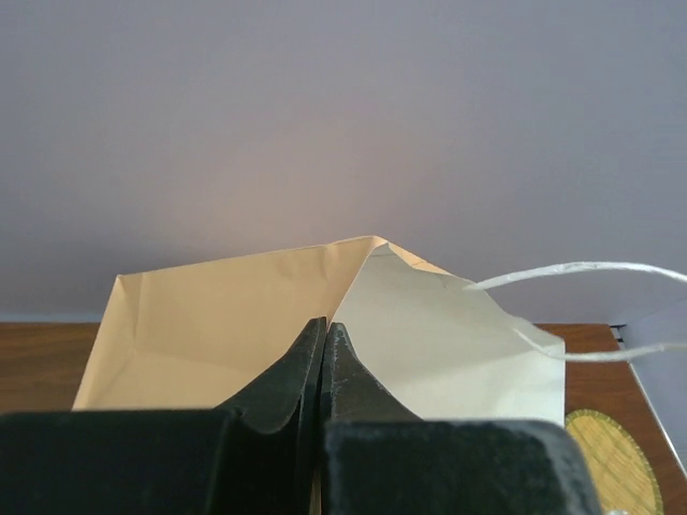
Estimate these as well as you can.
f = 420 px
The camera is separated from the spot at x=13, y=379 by sixteen inches.
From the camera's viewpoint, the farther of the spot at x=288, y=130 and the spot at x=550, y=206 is the spot at x=550, y=206.
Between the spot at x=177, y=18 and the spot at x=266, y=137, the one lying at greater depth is the spot at x=266, y=137.
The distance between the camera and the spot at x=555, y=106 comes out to twelve inches.
